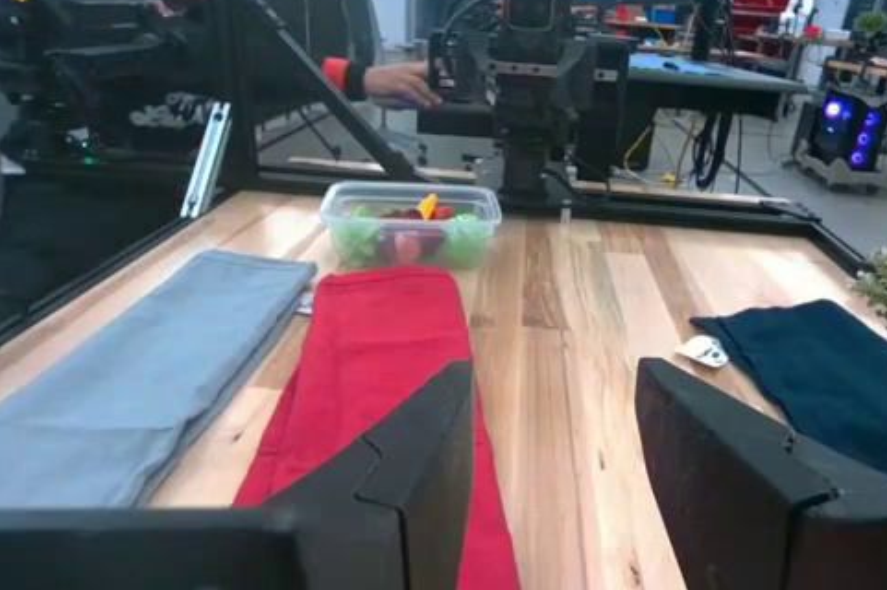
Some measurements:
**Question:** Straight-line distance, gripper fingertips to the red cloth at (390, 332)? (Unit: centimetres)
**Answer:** 35.0 cm.

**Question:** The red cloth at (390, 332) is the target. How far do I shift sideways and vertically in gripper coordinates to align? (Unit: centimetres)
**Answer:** Left: 9.3 cm, then down: 13.9 cm.

